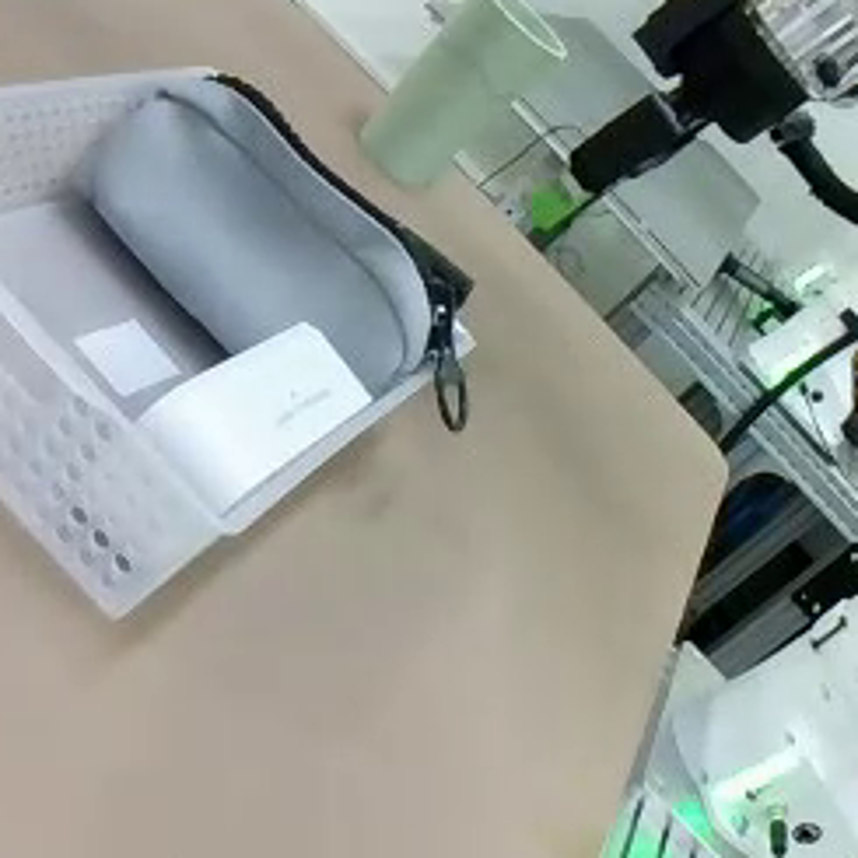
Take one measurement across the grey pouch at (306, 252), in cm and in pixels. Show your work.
Actual span ≈ 9.9 cm
Edges: (226, 344), (358, 194)
Apparent span = √((358 − 226)² + (344 − 194)²) = 200 px
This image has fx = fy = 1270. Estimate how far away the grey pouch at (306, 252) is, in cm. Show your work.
Distance from the camera = focal length × actual span ÷ apparent span = 1270 × 9.9 ÷ 200 = 62.9 cm
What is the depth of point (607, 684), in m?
0.700
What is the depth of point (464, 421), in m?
0.781
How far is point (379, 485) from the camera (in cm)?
66.6
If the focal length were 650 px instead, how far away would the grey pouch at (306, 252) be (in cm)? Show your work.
Distance from the camera = focal length × actual span ÷ apparent span = 650 × 9.9 ÷ 200 = 32.2 cm
